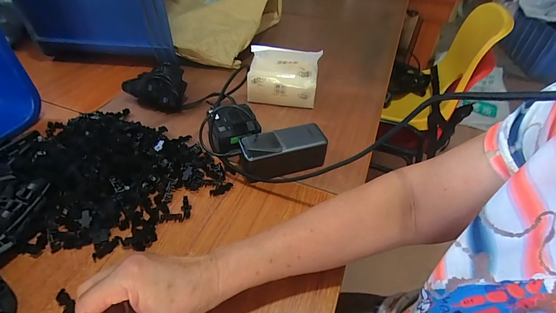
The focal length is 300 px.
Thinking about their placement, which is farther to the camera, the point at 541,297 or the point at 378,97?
the point at 378,97

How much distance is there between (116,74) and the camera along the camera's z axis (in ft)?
2.17

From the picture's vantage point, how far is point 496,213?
224mm

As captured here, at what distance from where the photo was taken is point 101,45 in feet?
2.22

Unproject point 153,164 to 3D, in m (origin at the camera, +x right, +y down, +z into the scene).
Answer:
(-0.183, 0.012, 0.450)

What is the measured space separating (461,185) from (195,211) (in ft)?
1.04

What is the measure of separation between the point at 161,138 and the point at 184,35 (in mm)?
321

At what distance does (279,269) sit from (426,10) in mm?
1469

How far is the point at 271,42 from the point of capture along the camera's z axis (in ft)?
3.10

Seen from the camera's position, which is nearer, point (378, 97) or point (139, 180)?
point (139, 180)

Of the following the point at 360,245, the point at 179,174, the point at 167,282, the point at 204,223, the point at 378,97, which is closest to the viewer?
the point at 167,282

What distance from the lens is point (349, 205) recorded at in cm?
32.4

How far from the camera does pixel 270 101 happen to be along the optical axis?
59.9cm

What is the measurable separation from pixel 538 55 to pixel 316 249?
9.122ft

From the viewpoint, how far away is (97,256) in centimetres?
36.8

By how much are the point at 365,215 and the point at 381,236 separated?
0.03 metres

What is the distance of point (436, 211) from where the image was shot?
292mm

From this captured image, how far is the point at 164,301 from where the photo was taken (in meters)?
0.26

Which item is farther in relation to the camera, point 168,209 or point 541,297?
point 168,209

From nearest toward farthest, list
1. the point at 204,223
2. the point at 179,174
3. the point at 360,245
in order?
the point at 360,245, the point at 204,223, the point at 179,174

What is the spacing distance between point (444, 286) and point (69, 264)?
1.313 feet

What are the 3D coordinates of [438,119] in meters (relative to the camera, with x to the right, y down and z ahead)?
(0.466, -0.108, 0.874)

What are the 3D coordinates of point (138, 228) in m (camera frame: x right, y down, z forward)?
(-0.180, 0.093, 0.395)
